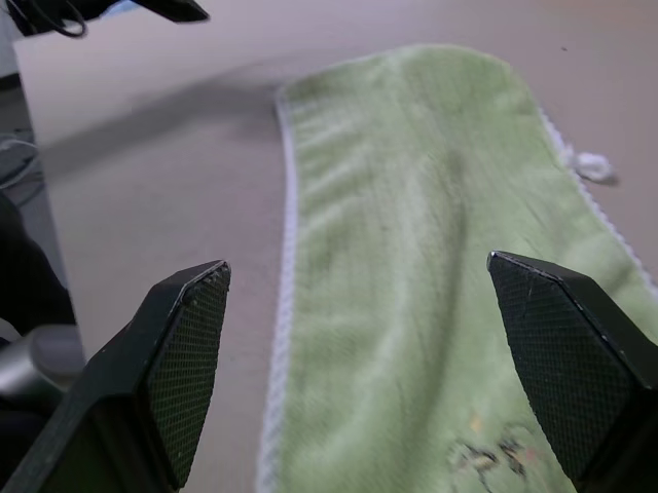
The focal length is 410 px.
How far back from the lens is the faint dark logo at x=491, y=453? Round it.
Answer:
about 18 centimetres
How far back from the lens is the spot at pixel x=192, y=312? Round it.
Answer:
about 8 centimetres
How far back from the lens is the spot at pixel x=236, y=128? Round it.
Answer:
about 37 centimetres
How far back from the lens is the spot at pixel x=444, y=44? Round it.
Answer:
about 45 centimetres
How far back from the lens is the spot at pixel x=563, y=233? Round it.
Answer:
about 25 centimetres
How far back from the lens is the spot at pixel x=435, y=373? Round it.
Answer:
about 20 centimetres
